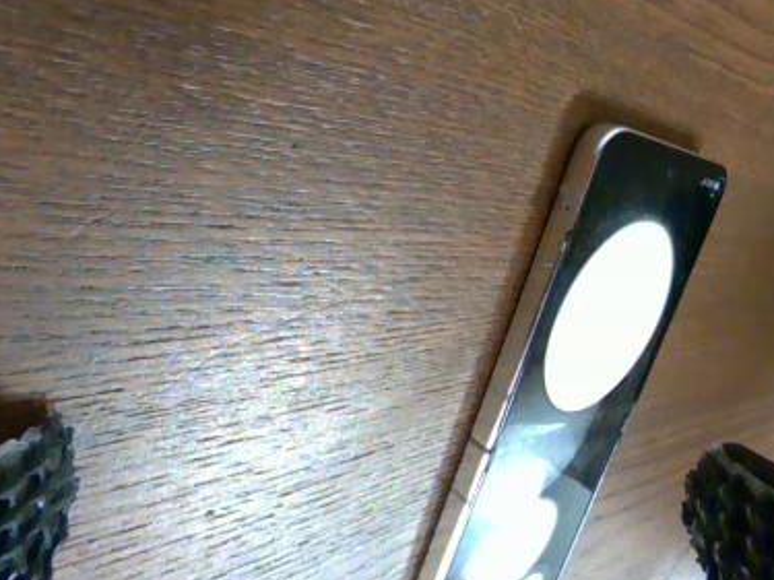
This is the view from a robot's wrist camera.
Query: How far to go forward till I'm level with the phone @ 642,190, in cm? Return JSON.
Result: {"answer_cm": 8.2}
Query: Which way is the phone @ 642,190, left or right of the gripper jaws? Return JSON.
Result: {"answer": "right"}
